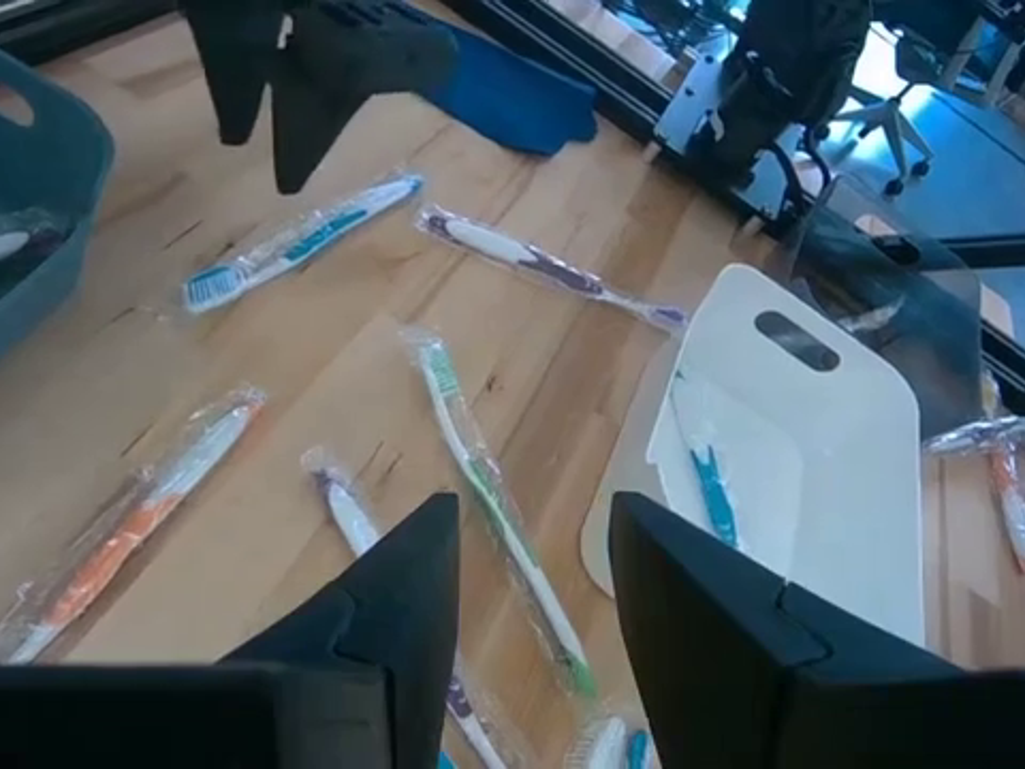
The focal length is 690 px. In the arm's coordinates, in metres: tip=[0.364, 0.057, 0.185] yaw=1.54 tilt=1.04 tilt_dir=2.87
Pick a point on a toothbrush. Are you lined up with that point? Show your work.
Toothbrush: pixel (300, 242)
Going straight down, the gripper lands at: (311, 739)
Offset right in the picture ≈ -0.044 m
Offset up in the picture ≈ 0.242 m
Picture right, in the arm's axes = (cos(yaw), sin(yaw)) = (cos(1.54), sin(1.54)) = (0.031, 1.000)
Picture up, in the arm's axes = (-sin(yaw), cos(yaw)) = (-1.000, 0.031)
Move = offset right * picture right + offset up * picture up = -0.044 * (0.031, 1.000) + 0.242 * (-1.000, 0.031) = (-0.243, -0.036) m
Goal = tip + move = (0.364, 0.057) + (-0.243, -0.036) = (0.121, 0.021) m
Distance to move = sqrt((-0.243)^2 + (-0.036)^2) = 0.246 m
Lined up (within 0.02 m)? 0.246 >= 0.02, so no
